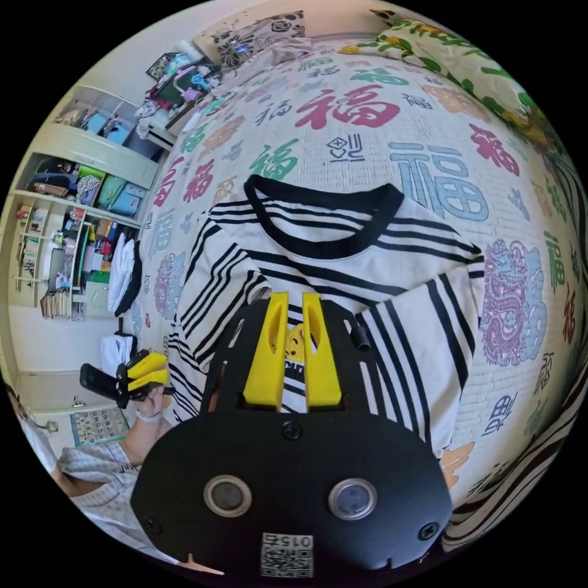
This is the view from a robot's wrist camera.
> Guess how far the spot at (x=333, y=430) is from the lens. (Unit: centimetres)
~4.4 centimetres
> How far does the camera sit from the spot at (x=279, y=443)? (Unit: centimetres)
~4.1 centimetres
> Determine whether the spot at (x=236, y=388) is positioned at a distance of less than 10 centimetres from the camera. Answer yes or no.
yes
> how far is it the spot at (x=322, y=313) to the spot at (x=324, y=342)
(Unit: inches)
~0.9 inches
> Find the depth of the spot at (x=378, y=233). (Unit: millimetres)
~160 millimetres
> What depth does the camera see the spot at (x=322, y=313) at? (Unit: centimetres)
~10.0 centimetres
